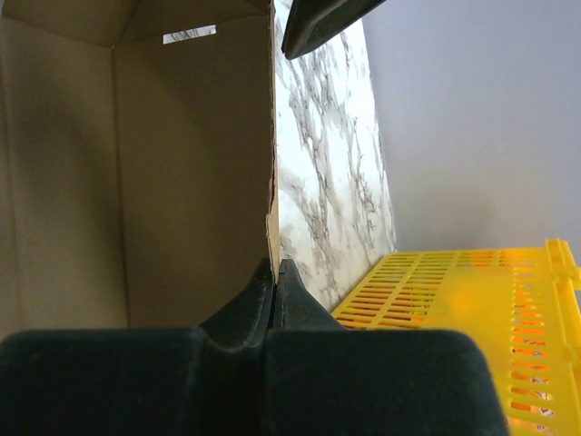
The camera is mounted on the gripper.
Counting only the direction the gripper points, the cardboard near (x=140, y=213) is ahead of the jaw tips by 39 millimetres.
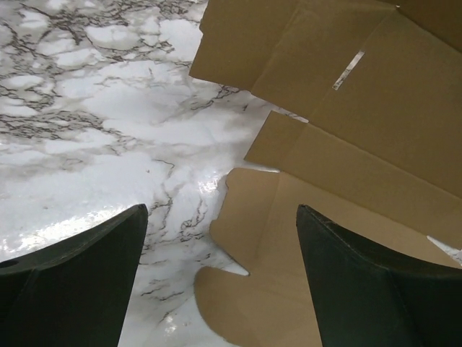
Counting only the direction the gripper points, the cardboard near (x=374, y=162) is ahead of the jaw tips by 83 millimetres.
